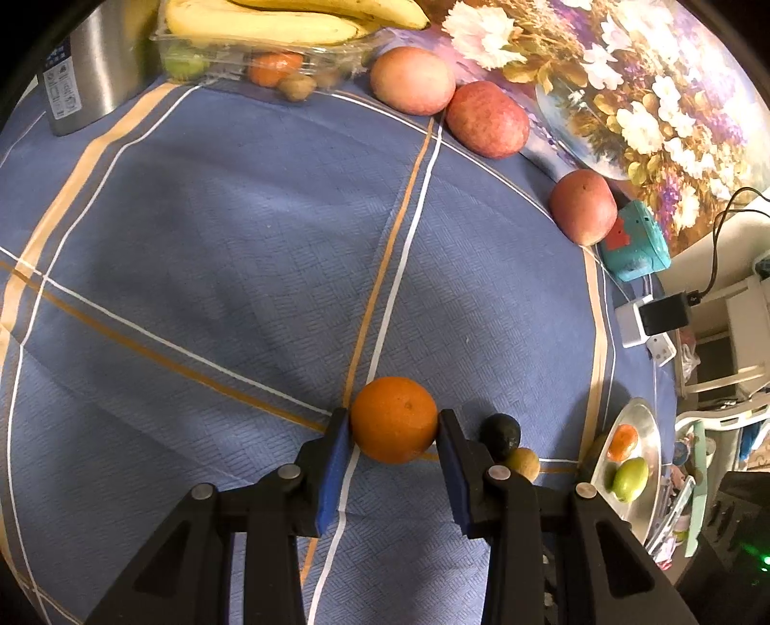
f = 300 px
Q1. Does the orange @ (394, 415) exceed the width that fits between gripper fingers opened to 8.1 centimeters?
(1) Yes
(2) No
A1. (2) No

Q2. Pick the teal box @ (635, 250) as your reference: is the orange @ (394, 415) to the left or to the right in the frame?
(1) right
(2) left
A2. (2) left

Q3. Getting the orange @ (394, 415) to the metal bowl @ (637, 413) means moving it which way on screen, right or left?
(1) left
(2) right
A3. (2) right

Q4. Is the orange @ (394, 415) farther from the camera or closer to it than the metal bowl @ (637, 413)?
(1) closer
(2) farther
A4. (1) closer

Q5. From the metal bowl @ (637, 413), is the teal box @ (635, 250) down or up in the frame?
(1) down
(2) up
A5. (2) up

Q6. Which direction in the image, down or up, should the orange @ (394, 415) be moved toward the teal box @ (635, 250)?
(1) up
(2) down
A6. (1) up

Q7. If the robot picked up the orange @ (394, 415) and carried it to the teal box @ (635, 250), would that object end up farther from the camera or closer to it than where it started?
(1) closer
(2) farther
A7. (2) farther

